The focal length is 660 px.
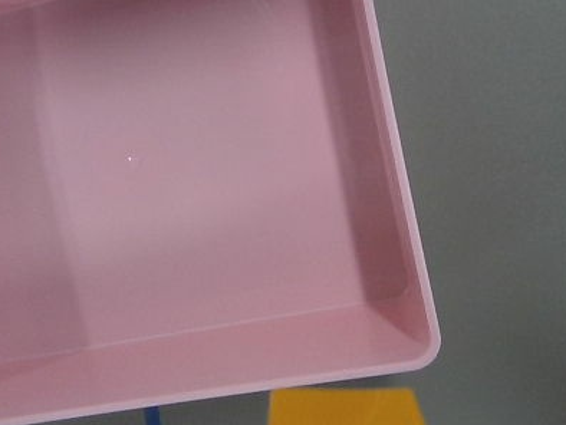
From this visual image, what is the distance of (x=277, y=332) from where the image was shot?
1.275 ft

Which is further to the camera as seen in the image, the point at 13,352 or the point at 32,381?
the point at 13,352

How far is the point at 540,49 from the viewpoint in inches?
14.49

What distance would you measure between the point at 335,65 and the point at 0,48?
215 mm

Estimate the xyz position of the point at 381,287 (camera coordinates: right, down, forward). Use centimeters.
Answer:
(5.8, 4.5, 39.5)

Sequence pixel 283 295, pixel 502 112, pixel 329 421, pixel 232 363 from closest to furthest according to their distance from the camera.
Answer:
pixel 329 421
pixel 232 363
pixel 502 112
pixel 283 295

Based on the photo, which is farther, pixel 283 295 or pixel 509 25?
pixel 283 295

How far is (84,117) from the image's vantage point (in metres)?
0.416

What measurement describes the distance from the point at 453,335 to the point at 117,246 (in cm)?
21.3

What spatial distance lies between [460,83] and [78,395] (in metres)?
0.269

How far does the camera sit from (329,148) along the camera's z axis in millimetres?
391

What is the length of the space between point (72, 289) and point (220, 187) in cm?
11.9

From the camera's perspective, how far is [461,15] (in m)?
0.373

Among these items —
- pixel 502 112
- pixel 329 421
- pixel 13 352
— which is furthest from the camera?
pixel 13 352

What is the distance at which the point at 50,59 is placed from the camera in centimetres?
41.7

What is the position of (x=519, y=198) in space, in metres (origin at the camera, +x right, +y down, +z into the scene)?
(0.135, -0.008, 0.378)

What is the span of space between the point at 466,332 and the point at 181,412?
0.184 meters

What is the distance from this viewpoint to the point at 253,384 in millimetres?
310

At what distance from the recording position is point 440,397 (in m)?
0.396

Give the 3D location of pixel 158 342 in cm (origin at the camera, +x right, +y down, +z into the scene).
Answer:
(-7.7, 8.1, 41.8)

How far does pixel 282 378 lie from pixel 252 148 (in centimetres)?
14.8

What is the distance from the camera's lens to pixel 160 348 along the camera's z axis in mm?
407

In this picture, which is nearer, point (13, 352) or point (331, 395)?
point (331, 395)
